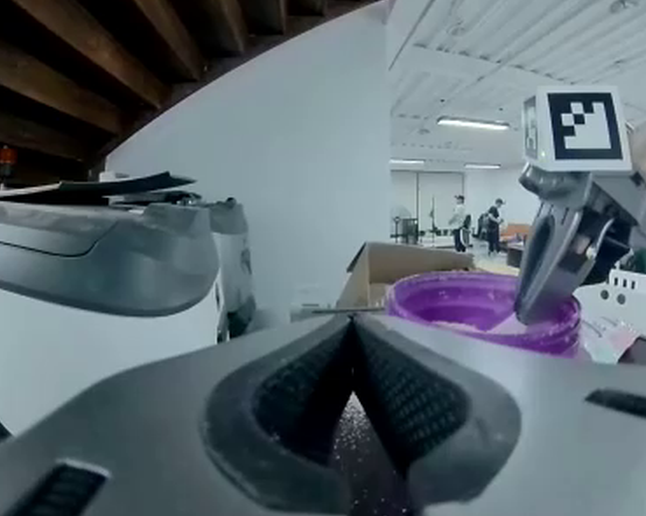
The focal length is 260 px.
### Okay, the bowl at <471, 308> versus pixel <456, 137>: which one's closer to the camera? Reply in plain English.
In the depth comparison of the bowl at <471, 308> and pixel <456, 137>, the closer one is the bowl at <471, 308>.

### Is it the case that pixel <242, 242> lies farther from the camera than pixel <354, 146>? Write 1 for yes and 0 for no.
0

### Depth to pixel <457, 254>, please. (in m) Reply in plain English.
From the look of it, pixel <457, 254> is 1.13 m from the camera.

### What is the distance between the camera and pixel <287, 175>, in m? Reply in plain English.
Pixel <287, 175> is at a depth of 1.42 m.

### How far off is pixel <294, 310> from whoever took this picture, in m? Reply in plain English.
The scene depth at pixel <294, 310> is 1.09 m.

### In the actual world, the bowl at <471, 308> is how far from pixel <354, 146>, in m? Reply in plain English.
The straight-line distance between the bowl at <471, 308> and pixel <354, 146> is 1.36 m.

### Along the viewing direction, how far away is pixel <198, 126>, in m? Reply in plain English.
Looking through the camera, pixel <198, 126> is about 1.27 m away.

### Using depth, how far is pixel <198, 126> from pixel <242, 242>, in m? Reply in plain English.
The straight-line distance between pixel <198, 126> and pixel <242, 242> is 0.75 m.

